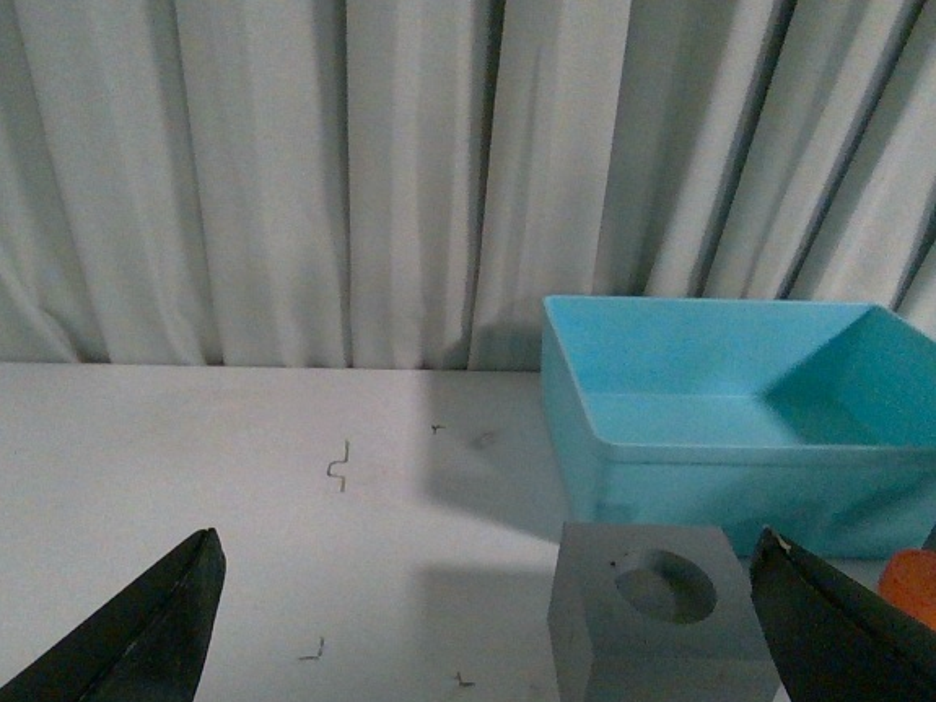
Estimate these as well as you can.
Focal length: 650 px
Which way must you shift to be aligned with the gray cube: left or right? Answer in a sentence. Answer: Pretty sure it's right.
distance from camera to the gray cube? Answer in a sentence. Answer: It's 29.4 cm away.
